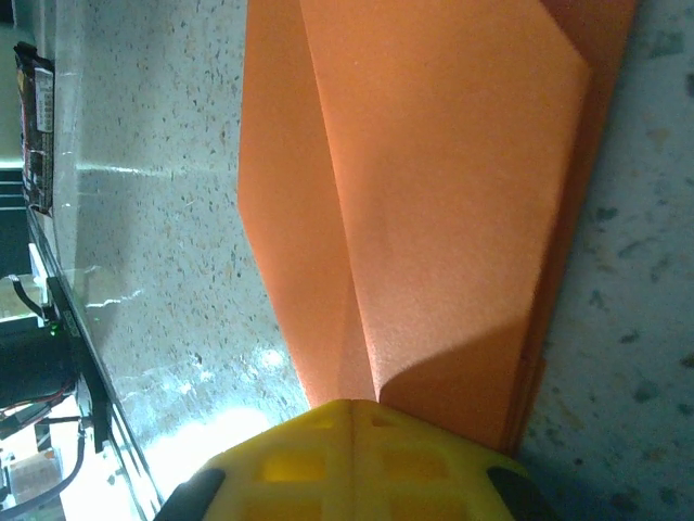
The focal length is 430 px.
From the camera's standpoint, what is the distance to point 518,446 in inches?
2.72

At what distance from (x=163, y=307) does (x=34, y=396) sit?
260mm

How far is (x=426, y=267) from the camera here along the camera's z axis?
0.233ft

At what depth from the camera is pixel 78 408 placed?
40.1cm

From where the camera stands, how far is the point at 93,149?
0.259m

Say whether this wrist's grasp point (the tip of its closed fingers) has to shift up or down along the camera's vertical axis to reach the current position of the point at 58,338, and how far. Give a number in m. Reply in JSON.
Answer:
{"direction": "down", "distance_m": 0.031}

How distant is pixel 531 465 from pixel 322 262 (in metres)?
0.054

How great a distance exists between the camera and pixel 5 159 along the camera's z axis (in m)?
0.383

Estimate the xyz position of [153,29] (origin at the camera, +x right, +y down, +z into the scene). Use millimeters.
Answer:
(-76, -91, 163)

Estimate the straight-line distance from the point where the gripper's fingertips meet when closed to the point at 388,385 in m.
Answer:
0.017

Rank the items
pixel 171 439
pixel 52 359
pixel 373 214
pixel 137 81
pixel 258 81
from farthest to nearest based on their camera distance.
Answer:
pixel 52 359 → pixel 171 439 → pixel 137 81 → pixel 258 81 → pixel 373 214

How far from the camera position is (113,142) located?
0.224 metres

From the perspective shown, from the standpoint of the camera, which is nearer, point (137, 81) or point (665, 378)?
point (665, 378)

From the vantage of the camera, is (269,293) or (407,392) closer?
(407,392)

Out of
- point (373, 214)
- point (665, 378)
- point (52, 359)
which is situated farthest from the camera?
point (52, 359)

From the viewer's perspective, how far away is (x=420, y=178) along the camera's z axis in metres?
0.069

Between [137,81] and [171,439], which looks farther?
[171,439]

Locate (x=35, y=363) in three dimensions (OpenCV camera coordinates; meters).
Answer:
(-0.265, 0.083, 0.355)

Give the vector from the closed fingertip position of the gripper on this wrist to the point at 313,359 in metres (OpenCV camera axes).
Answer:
(-0.010, -0.012, 0.009)

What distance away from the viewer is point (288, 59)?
0.091 m

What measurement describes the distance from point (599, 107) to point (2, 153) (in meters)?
0.481

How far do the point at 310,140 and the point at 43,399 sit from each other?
0.404m

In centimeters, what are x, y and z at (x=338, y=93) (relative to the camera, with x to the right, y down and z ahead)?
(-0.2, -3.2, 8.0)

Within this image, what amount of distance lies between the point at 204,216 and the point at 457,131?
0.109 m

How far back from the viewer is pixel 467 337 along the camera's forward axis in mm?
68

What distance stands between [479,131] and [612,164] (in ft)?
0.057

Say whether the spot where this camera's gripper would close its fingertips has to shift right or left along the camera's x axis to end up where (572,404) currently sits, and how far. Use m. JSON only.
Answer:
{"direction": "right", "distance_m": 0.031}
